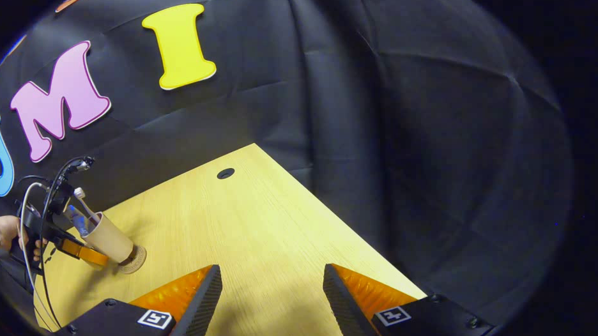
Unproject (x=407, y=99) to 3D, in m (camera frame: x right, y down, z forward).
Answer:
(0.239, -0.168, 0.378)

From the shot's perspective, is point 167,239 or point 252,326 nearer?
point 252,326

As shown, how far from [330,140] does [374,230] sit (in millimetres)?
388

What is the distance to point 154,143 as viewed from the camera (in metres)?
0.51

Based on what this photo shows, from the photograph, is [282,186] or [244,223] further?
[282,186]

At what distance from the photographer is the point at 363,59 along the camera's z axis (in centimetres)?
43.9

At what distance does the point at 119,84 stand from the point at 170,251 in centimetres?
50.9

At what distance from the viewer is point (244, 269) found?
0.886 ft

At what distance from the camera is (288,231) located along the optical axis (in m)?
0.33

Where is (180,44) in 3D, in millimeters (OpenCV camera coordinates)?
(-297, -391, 391)

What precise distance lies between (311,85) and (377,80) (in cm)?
21.2

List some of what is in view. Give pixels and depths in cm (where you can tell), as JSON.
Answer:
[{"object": "cup", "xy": [108, 239], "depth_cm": 23.0}, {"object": "round coaster", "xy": [135, 259], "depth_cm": 27.9}, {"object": "counter", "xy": [255, 232], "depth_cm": 34.0}, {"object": "toothbrush", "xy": [80, 196]}]

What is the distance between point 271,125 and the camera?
0.68 m

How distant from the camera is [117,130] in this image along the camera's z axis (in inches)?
16.21

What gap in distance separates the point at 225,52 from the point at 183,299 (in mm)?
621

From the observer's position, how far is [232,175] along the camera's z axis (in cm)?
54.0

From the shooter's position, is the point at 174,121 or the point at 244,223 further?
the point at 174,121

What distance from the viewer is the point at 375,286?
101mm
